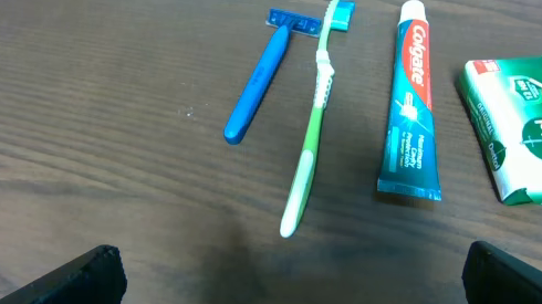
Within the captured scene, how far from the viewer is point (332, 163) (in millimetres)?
213

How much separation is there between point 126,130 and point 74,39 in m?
0.105

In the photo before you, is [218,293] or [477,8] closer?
[218,293]

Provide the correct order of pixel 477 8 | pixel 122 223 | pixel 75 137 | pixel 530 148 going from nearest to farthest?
1. pixel 530 148
2. pixel 122 223
3. pixel 75 137
4. pixel 477 8

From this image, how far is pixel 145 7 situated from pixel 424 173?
0.248 metres

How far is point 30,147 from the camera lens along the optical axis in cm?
23.3

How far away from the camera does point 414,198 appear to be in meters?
0.198

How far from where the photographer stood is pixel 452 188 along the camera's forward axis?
199 millimetres

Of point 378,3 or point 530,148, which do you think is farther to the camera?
point 378,3

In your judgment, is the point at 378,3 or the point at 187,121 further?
the point at 378,3

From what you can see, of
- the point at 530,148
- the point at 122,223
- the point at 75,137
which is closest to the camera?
the point at 530,148

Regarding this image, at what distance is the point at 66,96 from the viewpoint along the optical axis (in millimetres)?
251

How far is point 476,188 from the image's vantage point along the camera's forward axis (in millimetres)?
199

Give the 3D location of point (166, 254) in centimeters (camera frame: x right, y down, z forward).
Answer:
(-5.5, 5.4, 19.4)

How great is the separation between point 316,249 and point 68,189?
0.149 meters

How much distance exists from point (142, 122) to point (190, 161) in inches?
1.84

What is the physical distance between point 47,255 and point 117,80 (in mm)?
122

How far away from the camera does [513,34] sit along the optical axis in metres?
0.252

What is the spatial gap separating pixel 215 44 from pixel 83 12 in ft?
0.396

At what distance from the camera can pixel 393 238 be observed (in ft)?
0.620

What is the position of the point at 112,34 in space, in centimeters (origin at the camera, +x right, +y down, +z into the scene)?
(-12.3, -9.1, 27.9)

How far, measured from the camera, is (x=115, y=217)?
206mm

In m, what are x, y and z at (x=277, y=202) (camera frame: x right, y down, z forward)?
(0.004, 0.028, 0.203)
